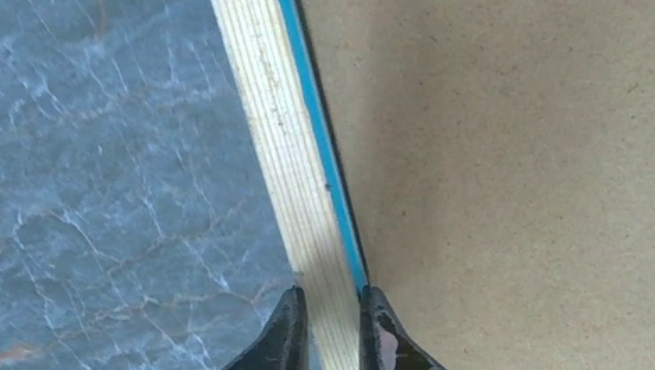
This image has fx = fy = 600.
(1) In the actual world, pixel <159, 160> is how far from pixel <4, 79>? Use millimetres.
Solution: 46
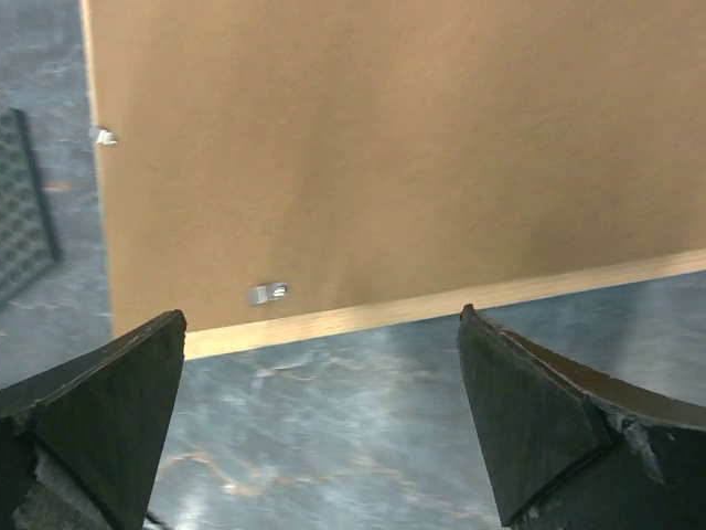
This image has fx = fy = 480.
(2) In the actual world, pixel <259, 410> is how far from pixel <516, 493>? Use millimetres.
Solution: 163
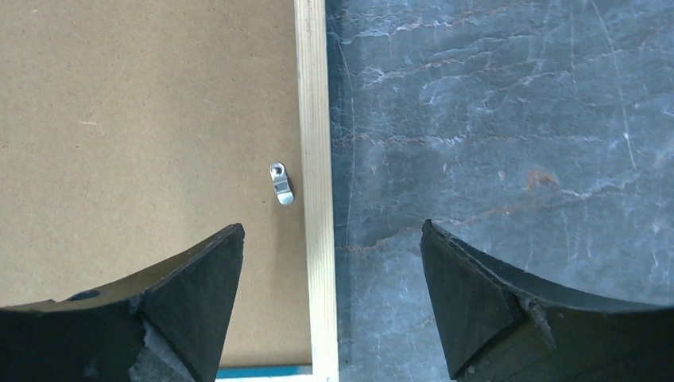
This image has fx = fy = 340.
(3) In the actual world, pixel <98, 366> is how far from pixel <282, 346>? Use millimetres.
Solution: 159
